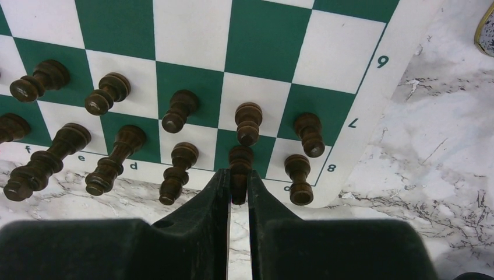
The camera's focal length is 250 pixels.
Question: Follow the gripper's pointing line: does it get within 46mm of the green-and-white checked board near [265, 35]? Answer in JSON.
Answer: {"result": false}

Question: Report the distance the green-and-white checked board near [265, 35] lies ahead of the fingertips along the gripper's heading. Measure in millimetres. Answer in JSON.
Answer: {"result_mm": 38}

